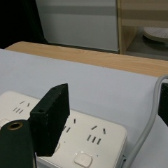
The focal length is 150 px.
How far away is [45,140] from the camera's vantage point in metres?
0.074

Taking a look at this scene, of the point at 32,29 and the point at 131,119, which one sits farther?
the point at 32,29

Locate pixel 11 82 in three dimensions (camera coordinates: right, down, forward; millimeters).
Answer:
(-154, -2, 345)

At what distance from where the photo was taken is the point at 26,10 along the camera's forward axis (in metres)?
1.107

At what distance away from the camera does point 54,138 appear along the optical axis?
0.080m

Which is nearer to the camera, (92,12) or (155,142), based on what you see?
(155,142)

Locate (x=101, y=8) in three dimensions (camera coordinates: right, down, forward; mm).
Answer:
(151, -638, 1265)

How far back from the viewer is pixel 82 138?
0.575ft

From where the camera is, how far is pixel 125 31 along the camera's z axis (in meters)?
1.429

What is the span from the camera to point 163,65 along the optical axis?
0.331m

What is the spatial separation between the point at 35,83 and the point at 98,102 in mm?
149

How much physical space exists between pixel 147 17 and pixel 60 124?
1324 mm

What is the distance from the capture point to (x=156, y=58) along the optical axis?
1.359 m

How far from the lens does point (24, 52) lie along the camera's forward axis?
49.8 cm

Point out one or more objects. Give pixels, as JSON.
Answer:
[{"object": "cable", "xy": [151, 118]}]

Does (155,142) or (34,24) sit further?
(34,24)

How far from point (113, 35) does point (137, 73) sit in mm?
1167

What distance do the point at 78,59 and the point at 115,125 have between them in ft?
0.872
